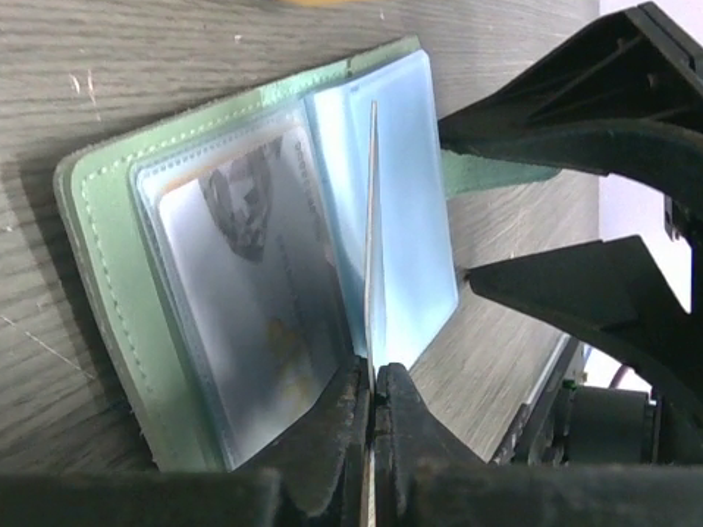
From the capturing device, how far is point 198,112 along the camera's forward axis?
0.127m

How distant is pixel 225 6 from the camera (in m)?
0.140

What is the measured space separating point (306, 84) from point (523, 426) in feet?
0.963

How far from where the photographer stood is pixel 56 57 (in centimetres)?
10.5

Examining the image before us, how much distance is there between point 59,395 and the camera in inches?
4.14

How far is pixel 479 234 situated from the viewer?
11.93 inches

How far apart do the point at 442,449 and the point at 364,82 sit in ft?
0.376

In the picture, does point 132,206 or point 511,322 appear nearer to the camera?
point 132,206

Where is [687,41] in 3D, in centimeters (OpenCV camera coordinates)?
(10.0, -6.6, 18.6)

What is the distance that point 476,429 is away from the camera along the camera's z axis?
1.000 feet

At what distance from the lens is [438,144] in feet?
0.700

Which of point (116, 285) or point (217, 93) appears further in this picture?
point (217, 93)

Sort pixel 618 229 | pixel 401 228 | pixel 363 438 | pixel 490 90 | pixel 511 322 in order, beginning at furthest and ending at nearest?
1. pixel 618 229
2. pixel 511 322
3. pixel 490 90
4. pixel 401 228
5. pixel 363 438

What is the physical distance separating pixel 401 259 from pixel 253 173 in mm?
66

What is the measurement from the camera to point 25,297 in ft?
0.329

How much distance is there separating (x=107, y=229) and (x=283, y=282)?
45mm

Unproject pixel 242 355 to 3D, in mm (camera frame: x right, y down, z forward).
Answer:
(-22, 19, 130)

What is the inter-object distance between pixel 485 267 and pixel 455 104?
72mm

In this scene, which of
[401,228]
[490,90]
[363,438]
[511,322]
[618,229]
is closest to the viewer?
[363,438]

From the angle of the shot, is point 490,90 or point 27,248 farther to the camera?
point 490,90

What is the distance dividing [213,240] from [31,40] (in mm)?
44

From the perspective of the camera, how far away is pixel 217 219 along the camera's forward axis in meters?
0.126

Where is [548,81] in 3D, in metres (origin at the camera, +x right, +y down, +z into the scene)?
(0.070, -0.064, 0.224)
